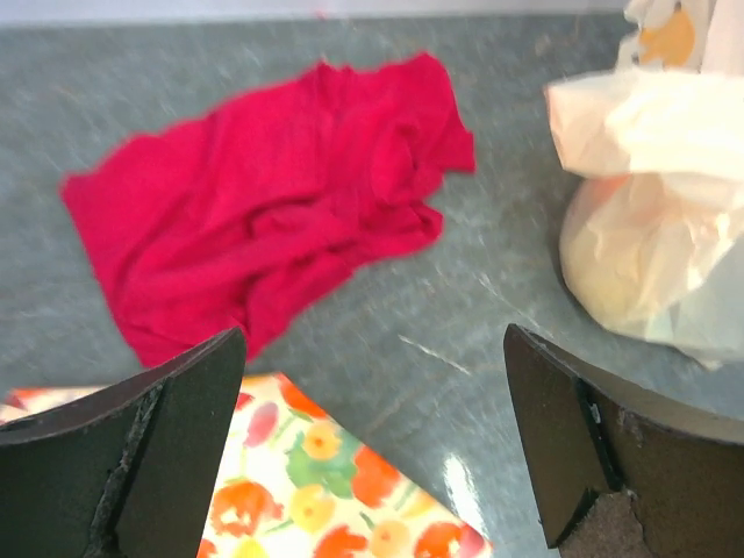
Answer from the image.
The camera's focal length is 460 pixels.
- How big is the sideways gap from the hand to the red cloth at pixel <226, 220>, and which way?
[A] 124mm to the right [B] 124mm to the left
- [B] 124mm to the left
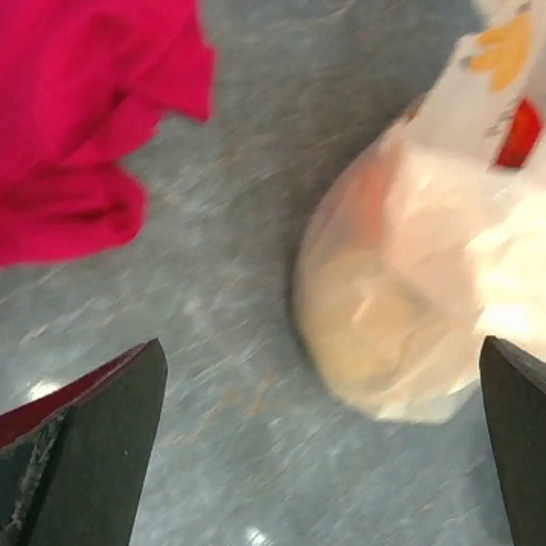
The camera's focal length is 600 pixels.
- How big is the sideways gap from the hand to the plastic bag at pixel <435, 249>, and which way?
[A] 42mm to the right [B] 42mm to the left
- [A] 42mm to the right
